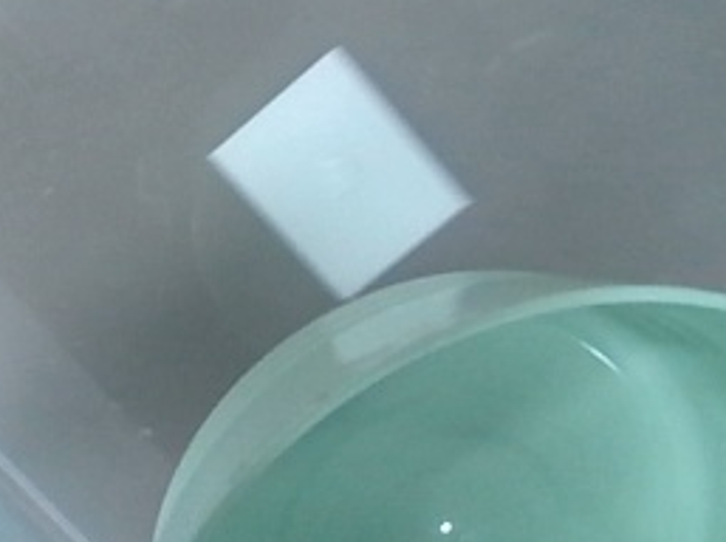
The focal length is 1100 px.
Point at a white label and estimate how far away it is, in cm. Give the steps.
Position in the image: (340, 170)
Edge pixels: (271, 100), (405, 253)
Apparent span = √((405 - 271)² + (253 - 100)²) = 203 px
Actual span ≈ 4.5 cm
Depth = focal length · actual span / apparent span = 1100 · 4.5 / 203 = 24.4 cm
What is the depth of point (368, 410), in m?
0.200
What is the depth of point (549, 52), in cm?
22.7
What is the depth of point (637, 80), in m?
0.229
